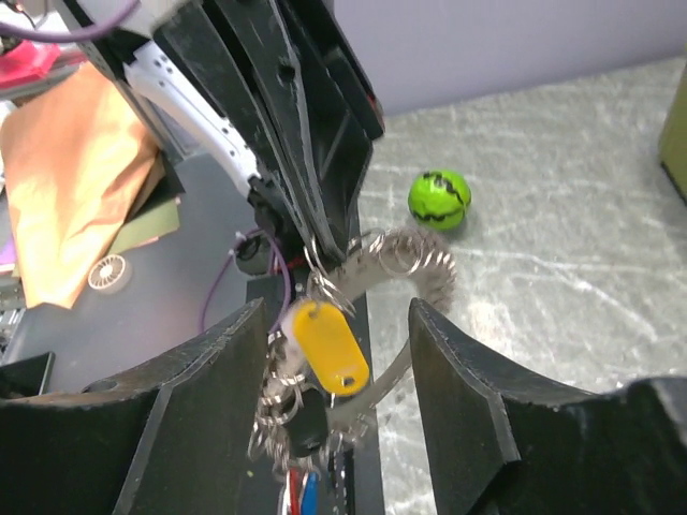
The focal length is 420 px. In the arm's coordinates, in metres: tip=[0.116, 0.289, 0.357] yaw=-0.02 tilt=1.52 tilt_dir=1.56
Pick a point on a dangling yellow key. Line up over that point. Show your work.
Dangling yellow key: pixel (313, 324)
Spot straight below the gripper: (361, 363)
Error right in the picture ≈ -0.017 m
Error up in the picture ≈ 0.010 m
Picture right, in the arm's axes = (cos(yaw), sin(yaw)) = (cos(-0.02), sin(-0.02)) = (1.000, -0.020)
Picture up, in the arm's axes = (-sin(yaw), cos(yaw)) = (0.020, 1.000)
Move = error right · picture right + error up · picture up = -0.017 · (1.000, -0.020) + 0.010 · (0.020, 1.000) = (-0.017, 0.010) m
Target = tip + move = (0.116, 0.289) + (-0.017, 0.010) = (0.099, 0.299) m
Length of the move = √((-0.017)² + 0.010²) = 0.01972 m
Lined up already (within 0.02 m)? 0.01972 < 0.02, so yes
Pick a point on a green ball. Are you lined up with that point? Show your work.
Green ball: pixel (440, 197)
Spot straight below the gripper: (361, 363)
Error right in the picture ≈ 0.063 m
Error up in the picture ≈ 0.304 m
Picture right, in the arm's axes = (cos(yaw), sin(yaw)) = (cos(-0.02), sin(-0.02)) = (1.000, -0.020)
Picture up, in the arm's axes = (-sin(yaw), cos(yaw)) = (0.020, 1.000)
Move = error right · picture right + error up · picture up = 0.063 · (1.000, -0.020) + 0.304 · (0.020, 1.000) = (0.069, 0.303) m
Target = tip + move = (0.116, 0.289) + (0.069, 0.303) = (0.185, 0.592) m
Length of the move = √(0.069² + 0.303²) = 0.311 m
Lined up (within 0.02 m)? 0.311 ≥ 0.02, so no
